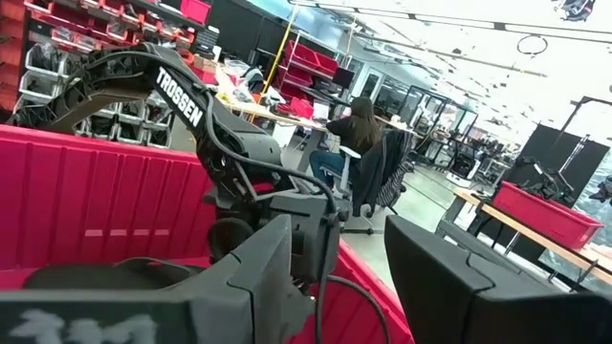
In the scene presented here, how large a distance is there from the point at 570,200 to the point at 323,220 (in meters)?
3.155

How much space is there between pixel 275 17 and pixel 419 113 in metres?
2.804

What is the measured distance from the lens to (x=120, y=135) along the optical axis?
6.973ft

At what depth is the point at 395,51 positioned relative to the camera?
524.6 cm

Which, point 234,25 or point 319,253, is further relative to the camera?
point 234,25

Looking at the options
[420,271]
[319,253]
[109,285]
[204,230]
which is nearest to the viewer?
[420,271]

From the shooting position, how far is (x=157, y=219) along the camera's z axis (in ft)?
1.644

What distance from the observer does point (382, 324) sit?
341 mm

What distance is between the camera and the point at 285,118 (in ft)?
9.189

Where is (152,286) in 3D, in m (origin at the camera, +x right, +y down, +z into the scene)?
(-0.230, 0.167, 0.456)

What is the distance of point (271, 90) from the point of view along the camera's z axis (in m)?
2.876

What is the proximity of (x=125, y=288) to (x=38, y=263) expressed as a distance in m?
0.126

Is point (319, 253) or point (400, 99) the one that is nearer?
point (319, 253)

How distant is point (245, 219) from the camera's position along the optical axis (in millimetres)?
304

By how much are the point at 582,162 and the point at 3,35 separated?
173.72 inches

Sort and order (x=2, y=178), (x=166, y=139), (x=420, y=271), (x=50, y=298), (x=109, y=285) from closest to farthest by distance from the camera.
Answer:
1. (x=50, y=298)
2. (x=420, y=271)
3. (x=2, y=178)
4. (x=109, y=285)
5. (x=166, y=139)

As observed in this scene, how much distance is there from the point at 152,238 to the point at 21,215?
17.0cm

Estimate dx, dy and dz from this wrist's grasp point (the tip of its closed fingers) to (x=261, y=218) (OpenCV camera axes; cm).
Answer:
(-5.5, 2.5, 19.2)

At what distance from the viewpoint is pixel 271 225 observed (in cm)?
9.3

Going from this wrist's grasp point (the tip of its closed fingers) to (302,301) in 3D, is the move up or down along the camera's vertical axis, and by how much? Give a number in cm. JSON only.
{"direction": "down", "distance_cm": 10.7}

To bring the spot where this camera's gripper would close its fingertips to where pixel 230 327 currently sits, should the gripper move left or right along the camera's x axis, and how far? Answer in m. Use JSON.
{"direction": "left", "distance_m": 0.022}

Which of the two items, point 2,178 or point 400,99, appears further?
point 400,99

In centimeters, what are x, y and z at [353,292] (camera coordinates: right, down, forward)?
(5.7, 14.7, 38.0)

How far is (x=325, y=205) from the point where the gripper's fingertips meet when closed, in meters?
0.174

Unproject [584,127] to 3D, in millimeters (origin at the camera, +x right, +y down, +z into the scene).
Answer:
(2696, -449, 2977)

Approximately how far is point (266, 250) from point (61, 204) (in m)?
0.469

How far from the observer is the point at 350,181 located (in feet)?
9.221
